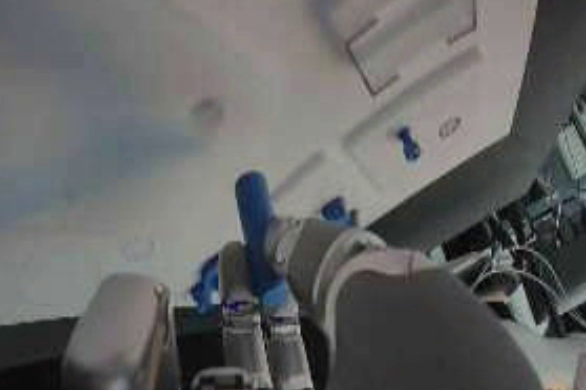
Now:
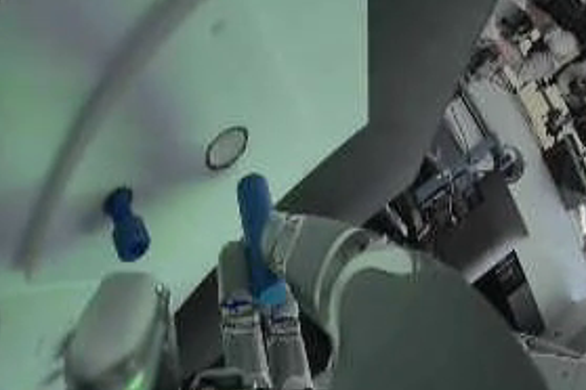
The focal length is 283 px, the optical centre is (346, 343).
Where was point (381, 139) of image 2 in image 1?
[513, 146]
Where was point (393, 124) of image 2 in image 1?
[523, 137]
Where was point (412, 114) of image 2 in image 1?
[535, 132]
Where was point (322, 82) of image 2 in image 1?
[493, 104]
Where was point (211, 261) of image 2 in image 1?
[400, 197]
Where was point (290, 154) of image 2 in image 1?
[466, 140]
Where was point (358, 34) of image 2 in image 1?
[515, 82]
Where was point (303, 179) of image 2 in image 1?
[465, 160]
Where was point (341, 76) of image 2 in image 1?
[502, 102]
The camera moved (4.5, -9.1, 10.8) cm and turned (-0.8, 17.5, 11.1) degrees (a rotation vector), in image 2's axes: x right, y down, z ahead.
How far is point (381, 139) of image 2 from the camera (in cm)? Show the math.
Same point in image 1: (513, 146)
Lens distortion: too large to triangulate
Depth ≈ 24.6 cm
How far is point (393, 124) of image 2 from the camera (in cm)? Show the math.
Same point in image 1: (523, 137)
Lens distortion: too large to triangulate
Depth ≈ 23.2 cm
